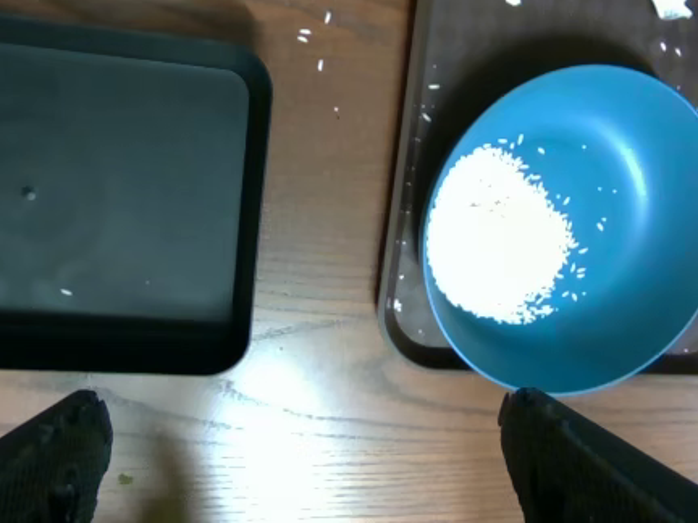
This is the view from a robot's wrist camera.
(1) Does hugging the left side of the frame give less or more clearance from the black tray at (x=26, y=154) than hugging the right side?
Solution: Less
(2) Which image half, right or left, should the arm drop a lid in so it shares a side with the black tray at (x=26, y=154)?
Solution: Left
